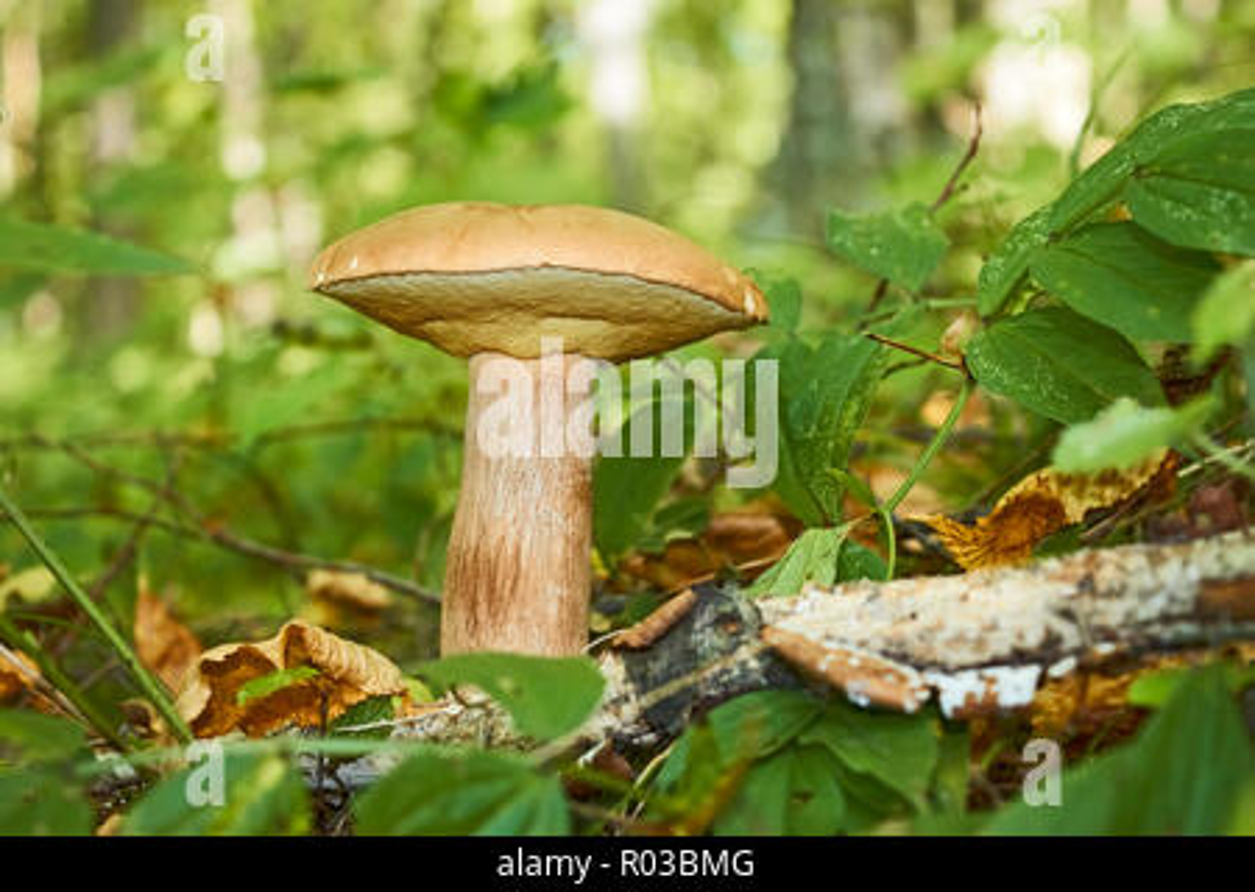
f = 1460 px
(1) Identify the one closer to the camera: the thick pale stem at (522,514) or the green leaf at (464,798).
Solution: green leaf
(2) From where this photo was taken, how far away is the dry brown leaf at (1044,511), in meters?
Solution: 0.364
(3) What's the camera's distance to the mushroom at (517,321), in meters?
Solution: 0.387
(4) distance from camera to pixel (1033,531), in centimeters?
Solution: 36.5
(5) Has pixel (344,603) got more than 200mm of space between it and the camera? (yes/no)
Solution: yes
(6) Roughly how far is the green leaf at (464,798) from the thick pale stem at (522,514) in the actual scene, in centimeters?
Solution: 13.7
